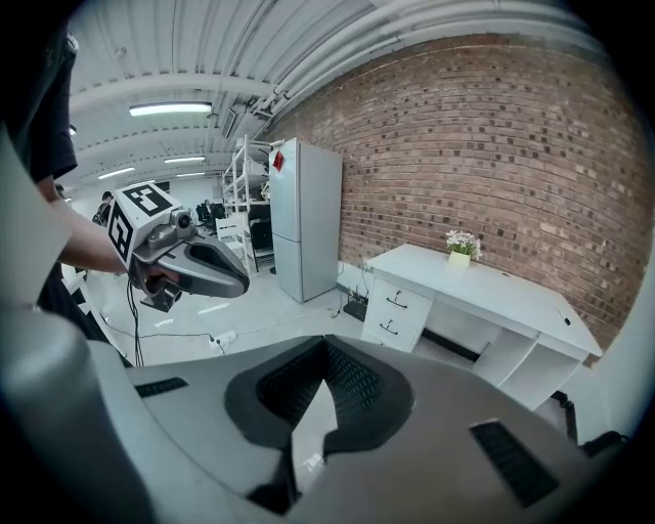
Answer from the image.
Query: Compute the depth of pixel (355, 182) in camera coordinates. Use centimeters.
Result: Approximately 146.1 centimeters.
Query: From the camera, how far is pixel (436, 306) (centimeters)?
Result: Depth: 104.6 centimeters.
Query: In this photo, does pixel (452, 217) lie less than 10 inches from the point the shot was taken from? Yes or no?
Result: No
